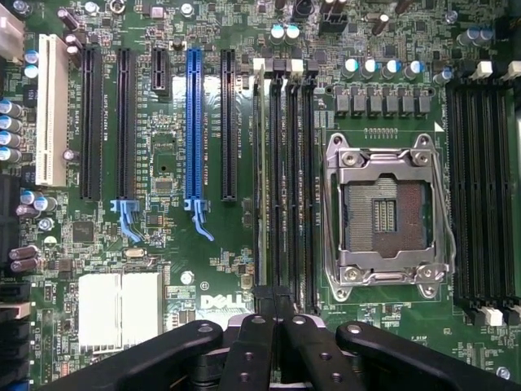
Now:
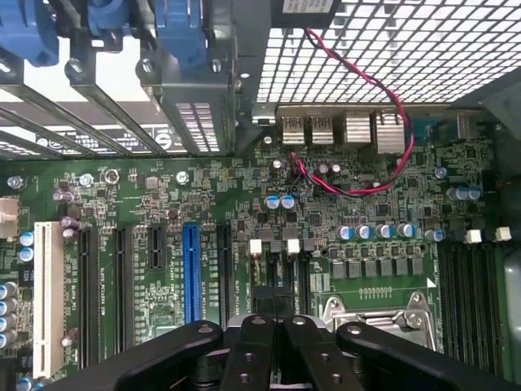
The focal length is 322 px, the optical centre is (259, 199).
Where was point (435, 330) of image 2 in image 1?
[442, 173]
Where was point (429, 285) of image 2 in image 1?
[436, 129]
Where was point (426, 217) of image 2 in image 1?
[435, 60]
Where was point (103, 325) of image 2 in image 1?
[105, 150]
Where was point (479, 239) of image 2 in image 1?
[490, 71]
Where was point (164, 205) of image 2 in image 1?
[169, 37]
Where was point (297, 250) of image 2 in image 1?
[301, 70]
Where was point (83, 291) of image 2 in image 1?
[86, 112]
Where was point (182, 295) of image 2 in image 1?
[184, 124]
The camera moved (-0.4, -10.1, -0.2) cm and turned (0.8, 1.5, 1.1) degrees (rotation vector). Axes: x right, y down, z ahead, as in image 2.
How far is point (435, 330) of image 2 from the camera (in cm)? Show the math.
Match in image 1: (442, 173)
Lens distortion: small
With the camera's turn undone = (442, 173) rotated by (-0.8, -1.5, -1.1) degrees = (430, 174)
Disparity in y = 174 - 330 = -156 px
Pixels from centre = 174 - 199 = -25 px
Depth = (focal length * move down - pixels from centre * move ahead) / disparity = (322 * (-10.1) - (-25) * (-0.2)) / (-156) = (-3252.2 - 5) / (-156) = -3257.2 / (-156) = 20.9 cm
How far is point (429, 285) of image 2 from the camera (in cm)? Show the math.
Match in image 1: (436, 129)
Lens distortion: small
With the camera's turn undone = (436, 129) rotated by (-0.8, -1.5, -1.1) degrees = (423, 131)
Disparity in y = 131 - 285 = -154 px
Pixels from centre = 131 - 199 = -68 px
Depth = (focal length * move down - pixels from centre * move ahead) / disparity = (322 * (-10.1) - (-68) * (-0.2)) / (-154) = (-3252.2 - 13.6) / (-154) = -3265.8 / (-154) = 21.2 cm
